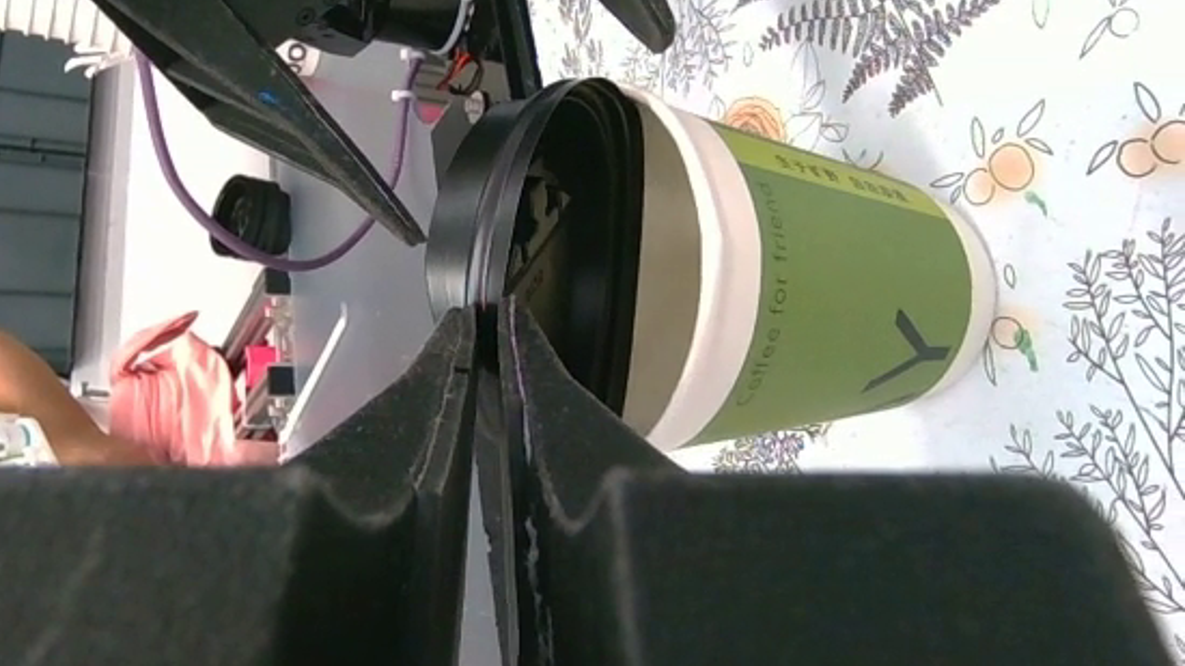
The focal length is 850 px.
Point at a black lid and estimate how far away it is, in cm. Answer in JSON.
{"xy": [541, 195], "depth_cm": 16.3}
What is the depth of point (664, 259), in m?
0.16
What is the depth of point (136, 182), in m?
2.29
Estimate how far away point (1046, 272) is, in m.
0.21
